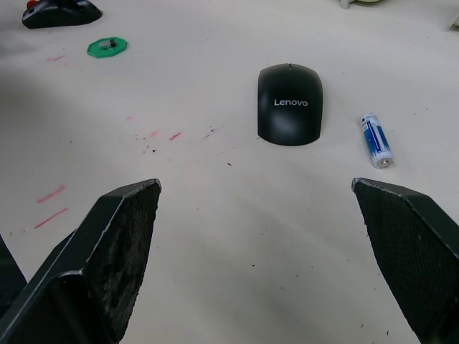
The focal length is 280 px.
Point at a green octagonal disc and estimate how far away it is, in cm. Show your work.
Pixel: (109, 46)
Edge pixels: (86, 50), (127, 45)
Size in the image = sqrt((127 - 86)^2 + (50 - 45)^2) = 41 px
Real size: about 5.2 cm
Distance = focal length * real size / size in the image = 280 * 5.2 / 41 = 35.5 cm
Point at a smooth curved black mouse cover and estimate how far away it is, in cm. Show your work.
Pixel: (290, 96)
Edge pixels: (258, 104), (322, 104)
Size in the image = 322 - 258 = 64 px
Real size: about 5.3 cm
Distance = focal length * real size / size in the image = 280 * 5.3 / 64 = 23.2 cm
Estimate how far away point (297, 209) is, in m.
0.178
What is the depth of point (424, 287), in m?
0.066
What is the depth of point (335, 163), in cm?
20.1
